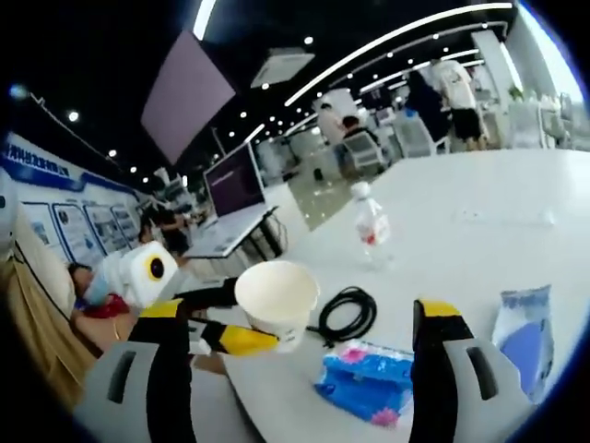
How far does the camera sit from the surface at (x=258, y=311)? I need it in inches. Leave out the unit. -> 5.4
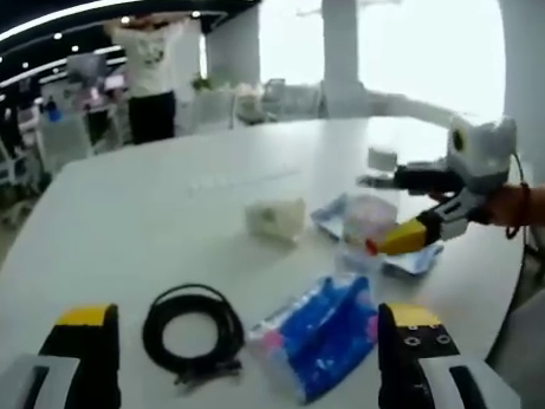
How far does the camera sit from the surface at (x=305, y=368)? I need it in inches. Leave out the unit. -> 7.4
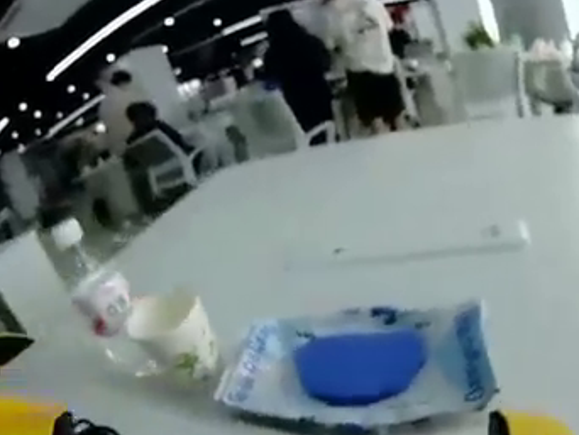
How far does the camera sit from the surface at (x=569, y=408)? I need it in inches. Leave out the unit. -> 6.2
